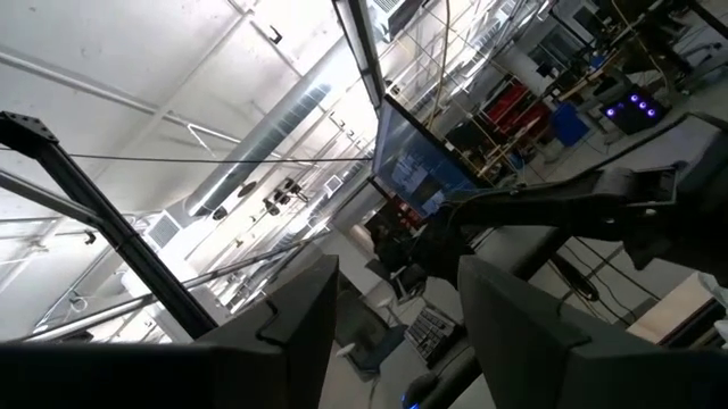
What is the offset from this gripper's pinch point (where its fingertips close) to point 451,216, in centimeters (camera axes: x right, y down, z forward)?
(10.6, -0.5, 38.9)

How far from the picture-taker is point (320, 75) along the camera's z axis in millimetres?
3485

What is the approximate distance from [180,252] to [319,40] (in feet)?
8.36

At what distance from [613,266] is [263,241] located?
380.1 cm

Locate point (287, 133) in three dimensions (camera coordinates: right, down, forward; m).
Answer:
(-0.768, -0.726, 3.698)

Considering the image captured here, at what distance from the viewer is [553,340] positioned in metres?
0.06

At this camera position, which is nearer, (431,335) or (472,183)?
(472,183)

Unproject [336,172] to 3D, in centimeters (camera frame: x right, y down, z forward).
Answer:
(-38.6, -46.9, 512.2)

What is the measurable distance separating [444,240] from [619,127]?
15.932ft

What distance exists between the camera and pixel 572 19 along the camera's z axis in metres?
4.51

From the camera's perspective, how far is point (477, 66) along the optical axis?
4.89 m

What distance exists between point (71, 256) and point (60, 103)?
1.75m

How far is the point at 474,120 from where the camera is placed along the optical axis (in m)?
5.03

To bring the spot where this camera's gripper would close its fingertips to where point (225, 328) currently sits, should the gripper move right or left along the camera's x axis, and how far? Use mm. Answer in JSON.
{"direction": "left", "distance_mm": 35}

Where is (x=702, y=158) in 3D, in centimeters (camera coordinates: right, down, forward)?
(28.9, -4.1, 31.4)

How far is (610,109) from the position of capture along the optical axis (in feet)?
13.95

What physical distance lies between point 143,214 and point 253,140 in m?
1.32

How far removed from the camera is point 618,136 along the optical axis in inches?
174.67

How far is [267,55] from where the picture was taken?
3.26 metres

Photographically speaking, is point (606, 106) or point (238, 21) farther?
point (606, 106)

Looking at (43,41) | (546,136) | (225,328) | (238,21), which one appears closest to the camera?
(225,328)

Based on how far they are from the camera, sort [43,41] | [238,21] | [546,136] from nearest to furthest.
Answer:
1. [43,41]
2. [238,21]
3. [546,136]

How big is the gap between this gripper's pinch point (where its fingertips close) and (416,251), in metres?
0.45

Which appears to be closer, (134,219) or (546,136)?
(134,219)

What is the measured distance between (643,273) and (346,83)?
2.91 meters

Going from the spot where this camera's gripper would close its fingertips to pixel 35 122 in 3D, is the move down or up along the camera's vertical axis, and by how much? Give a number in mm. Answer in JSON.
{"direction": "up", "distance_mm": 168}

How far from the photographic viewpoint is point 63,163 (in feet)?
2.14
